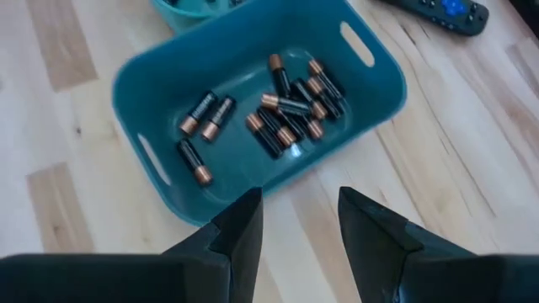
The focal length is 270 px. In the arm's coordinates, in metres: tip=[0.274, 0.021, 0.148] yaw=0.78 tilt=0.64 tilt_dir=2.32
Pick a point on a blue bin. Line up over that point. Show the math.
Blue bin: at (214, 59)
Going straight down, the gripper lands at: (279, 220)
Error right in the picture: about -0.064 m
Error up in the picture: about 0.143 m
Picture right, in the arm's axes = (cos(yaw), sin(yaw)) = (cos(0.78), sin(0.78)) = (0.711, 0.703)
Picture up, in the arm's axes = (-sin(yaw), cos(yaw)) = (-0.703, 0.711)
Move = error right * picture right + error up * picture up = -0.064 * (0.711, 0.703) + 0.143 * (-0.703, 0.711) = (-0.146, 0.057) m
New position = tip + move = (0.274, 0.021) + (-0.146, 0.057) = (0.128, 0.078) m
Distance to move = sqrt((-0.146)^2 + 0.057^2) = 0.157 m
Already lined up (within 0.02 m)? 0.157 >= 0.02, so no
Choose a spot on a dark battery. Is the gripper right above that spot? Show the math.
Dark battery: at (220, 117)
Going straight down, the gripper lands at: (279, 220)
Error right in the picture: about -0.059 m
Error up in the picture: about 0.097 m
Picture right, in the arm's axes = (cos(yaw), sin(yaw)) = (cos(0.78), sin(0.78)) = (0.711, 0.703)
Picture up, in the arm's axes = (-sin(yaw), cos(yaw)) = (-0.703, 0.711)
Move = error right * picture right + error up * picture up = -0.059 * (0.711, 0.703) + 0.097 * (-0.703, 0.711) = (-0.110, 0.027) m
New position = tip + move = (0.274, 0.021) + (-0.110, 0.027) = (0.164, 0.048) m
Distance to move = sqrt((-0.110)^2 + 0.027^2) = 0.113 m
Lined up (within 0.02 m)? 0.113 >= 0.02, so no
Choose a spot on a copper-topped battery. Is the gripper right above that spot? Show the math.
Copper-topped battery: at (194, 161)
Going straight down, the gripper lands at: (279, 220)
Error right in the picture: about -0.081 m
Error up in the picture: about 0.052 m
Picture right, in the arm's axes = (cos(yaw), sin(yaw)) = (cos(0.78), sin(0.78)) = (0.711, 0.703)
Picture up, in the arm's axes = (-sin(yaw), cos(yaw)) = (-0.703, 0.711)
Move = error right * picture right + error up * picture up = -0.081 * (0.711, 0.703) + 0.052 * (-0.703, 0.711) = (-0.094, -0.020) m
New position = tip + move = (0.274, 0.021) + (-0.094, -0.020) = (0.180, 0.001) m
Distance to move = sqrt((-0.094)^2 + (-0.020)^2) = 0.096 m
Lined up (within 0.02 m)? 0.096 >= 0.02, so no
